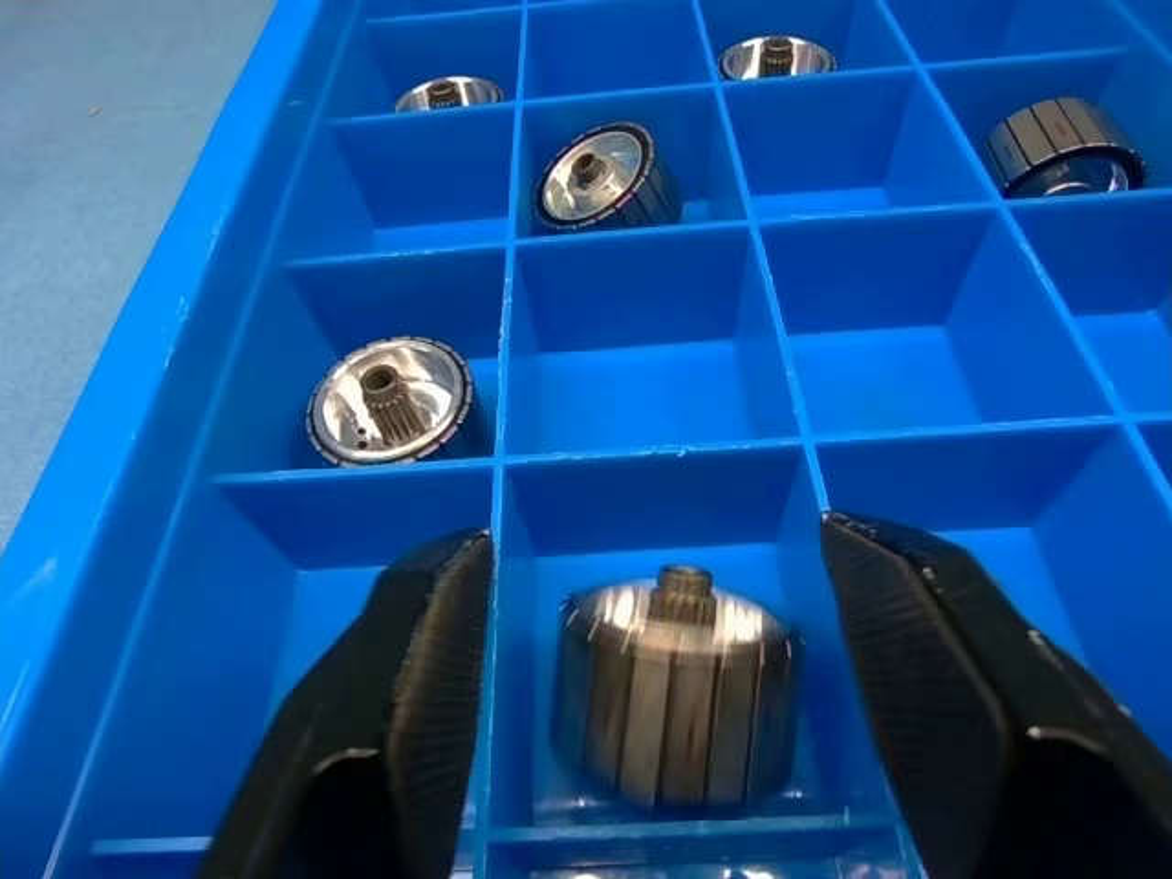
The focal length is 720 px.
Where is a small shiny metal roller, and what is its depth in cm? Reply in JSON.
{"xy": [678, 687], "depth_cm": 10.5}
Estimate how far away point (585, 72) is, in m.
0.224
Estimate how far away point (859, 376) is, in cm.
16.8
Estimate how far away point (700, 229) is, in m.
0.151
